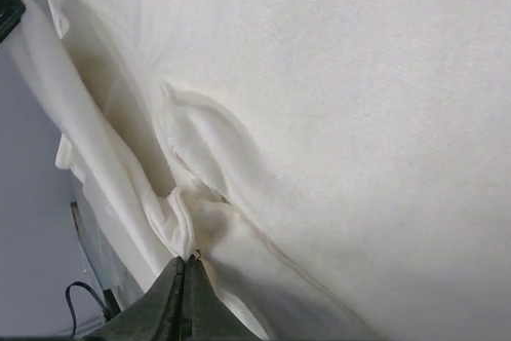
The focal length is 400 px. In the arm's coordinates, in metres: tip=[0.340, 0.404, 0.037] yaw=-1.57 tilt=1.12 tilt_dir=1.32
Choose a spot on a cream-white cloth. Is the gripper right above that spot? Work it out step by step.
Cream-white cloth: at (312, 129)
Spot straight below the gripper: (215, 257)
Gap right in the picture ≈ 0.038 m
Gap up in the picture ≈ 0.068 m
Picture right, in the arm's axes = (cos(yaw), sin(yaw)) = (cos(-1.57), sin(-1.57)) = (0.001, -1.000)
Picture up, in the arm's axes = (-sin(yaw), cos(yaw)) = (1.000, 0.001)
Move = gap right × picture right + gap up × picture up = 0.038 × (0.001, -1.000) + 0.068 × (1.000, 0.001) = (0.068, -0.038) m
Target = tip + move = (0.340, 0.404) + (0.068, -0.038) = (0.408, 0.366) m
Length of the move = √(0.068² + (-0.038)²) = 0.078 m
Lined up (within 0.02 m)? 0.078 ≥ 0.02, so no
